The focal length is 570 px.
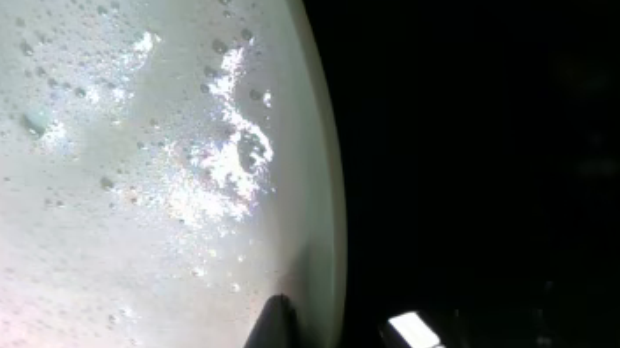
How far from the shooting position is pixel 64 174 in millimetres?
103

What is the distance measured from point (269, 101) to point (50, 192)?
4.7 cm

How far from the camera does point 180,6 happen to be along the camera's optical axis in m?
0.086

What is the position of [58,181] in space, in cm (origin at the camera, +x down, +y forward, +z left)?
(0.1, 10.4, 4.6)

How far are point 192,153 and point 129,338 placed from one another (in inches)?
1.68

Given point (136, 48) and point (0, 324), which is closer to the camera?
point (136, 48)

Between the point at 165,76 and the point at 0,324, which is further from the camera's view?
the point at 0,324

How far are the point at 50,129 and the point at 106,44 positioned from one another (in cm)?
2.0

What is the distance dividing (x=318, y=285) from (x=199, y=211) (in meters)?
0.025

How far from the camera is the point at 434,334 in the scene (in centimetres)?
9.9

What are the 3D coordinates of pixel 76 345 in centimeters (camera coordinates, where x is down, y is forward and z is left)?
(3.5, 11.7, 4.8)

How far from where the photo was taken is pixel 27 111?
0.328 ft

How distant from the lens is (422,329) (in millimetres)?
98

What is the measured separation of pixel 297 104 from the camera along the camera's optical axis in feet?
0.286

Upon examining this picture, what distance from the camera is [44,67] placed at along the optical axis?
0.315 feet

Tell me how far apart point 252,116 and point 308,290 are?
29mm

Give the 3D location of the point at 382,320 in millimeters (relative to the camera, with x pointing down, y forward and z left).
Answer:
(25, 99, -12)

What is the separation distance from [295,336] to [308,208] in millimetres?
20

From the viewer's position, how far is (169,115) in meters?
0.095

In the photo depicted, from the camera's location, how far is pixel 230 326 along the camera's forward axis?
10.7cm
